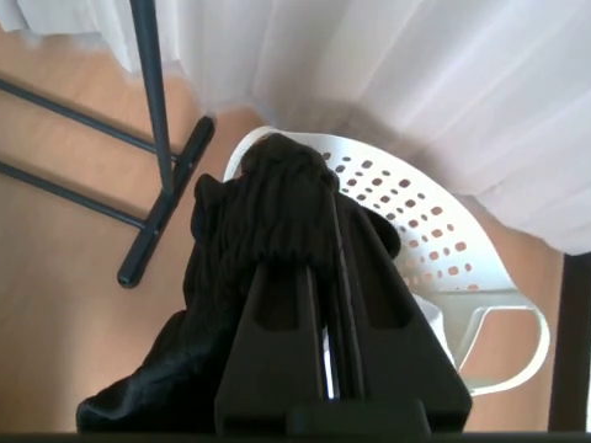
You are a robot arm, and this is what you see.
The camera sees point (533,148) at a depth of 0.761 meters.
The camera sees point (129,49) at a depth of 0.833 meters.
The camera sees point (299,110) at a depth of 0.867 meters.
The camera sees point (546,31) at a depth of 0.547 meters.
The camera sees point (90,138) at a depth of 0.854 meters.
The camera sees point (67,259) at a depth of 0.766 meters.
